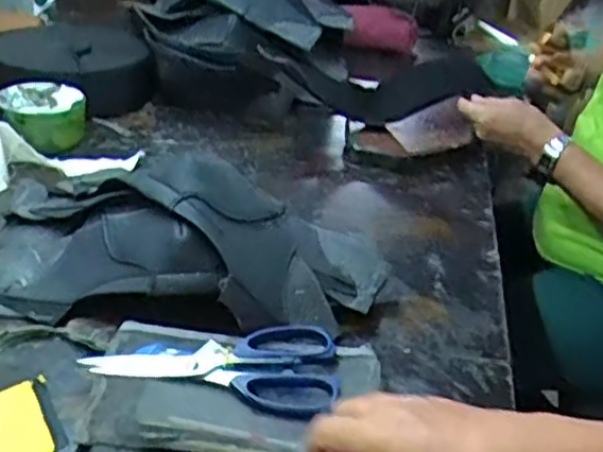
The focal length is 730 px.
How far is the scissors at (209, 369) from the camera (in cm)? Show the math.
Opposite edges: (77, 361), (329, 361)
Real size across the view ≈ 19.3 cm
Apparent size = 329 − 77 = 252 px
Depth = focal length × real size / apparent size = 730 × 19.3 / 252 = 55.9 cm
